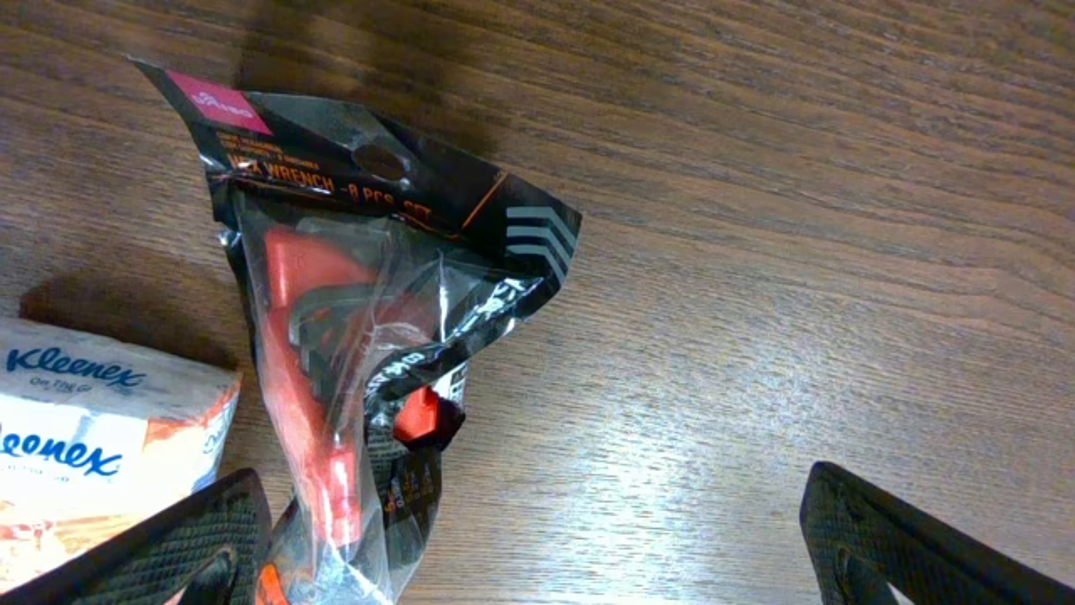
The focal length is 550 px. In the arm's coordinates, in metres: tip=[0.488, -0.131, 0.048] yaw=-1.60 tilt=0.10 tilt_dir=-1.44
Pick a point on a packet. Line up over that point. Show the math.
Packet: pixel (118, 410)
Going straight down, the gripper lands at: (515, 345)
Error right in the picture ~ -0.085 m
Error up in the picture ~ 0.001 m
Picture right, in the arm's axes = (cos(yaw), sin(yaw)) = (cos(-1.60), sin(-1.60)) = (-0.029, -1.000)
Picture up, in the arm's axes = (-sin(yaw), cos(yaw)) = (1.000, -0.029)
Move = error right * picture right + error up * picture up = -0.085 * (-0.029, -1.000) + 0.001 * (1.000, -0.029) = (0.003, 0.085) m
New position = tip + move = (0.488, -0.131) + (0.003, 0.085) = (0.491, -0.046) m
Distance to move = sqrt(0.003**2 + 0.085**2) = 0.085 m
Already lined up (within 0.02 m)? 0.085 >= 0.02, so no
